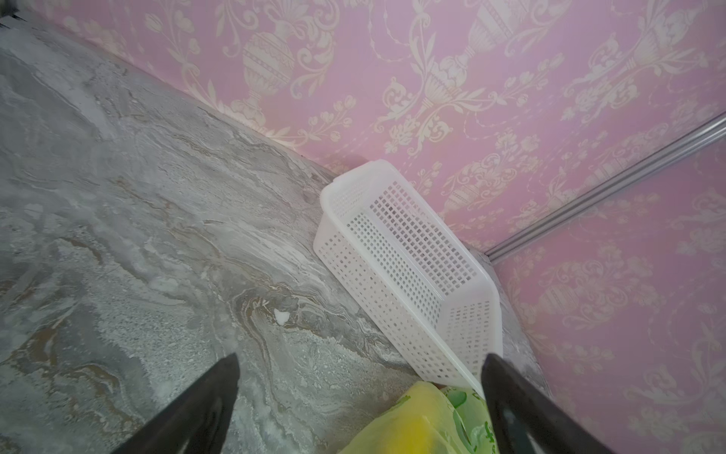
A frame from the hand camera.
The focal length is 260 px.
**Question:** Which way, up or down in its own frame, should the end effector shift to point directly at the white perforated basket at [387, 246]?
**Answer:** down

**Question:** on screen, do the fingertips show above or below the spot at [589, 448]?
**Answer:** above

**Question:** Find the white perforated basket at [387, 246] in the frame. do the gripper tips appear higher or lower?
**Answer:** lower

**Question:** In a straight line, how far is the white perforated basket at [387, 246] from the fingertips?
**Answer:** about 0.449 meters

